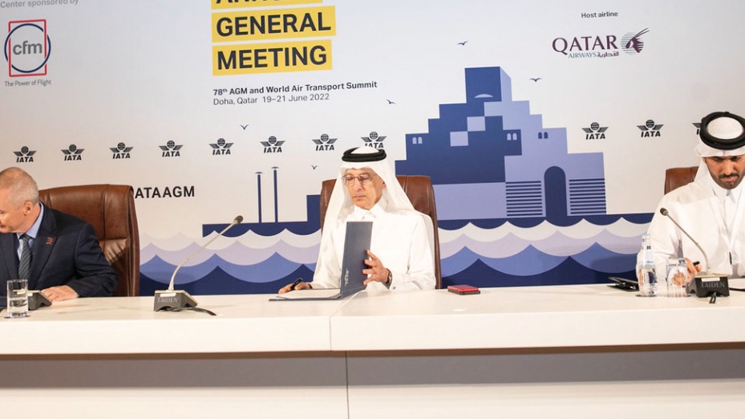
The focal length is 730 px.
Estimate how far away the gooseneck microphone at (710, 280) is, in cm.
186.8
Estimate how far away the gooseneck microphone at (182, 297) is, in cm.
207.6
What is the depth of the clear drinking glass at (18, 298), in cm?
202.1
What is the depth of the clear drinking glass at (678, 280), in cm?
199.6
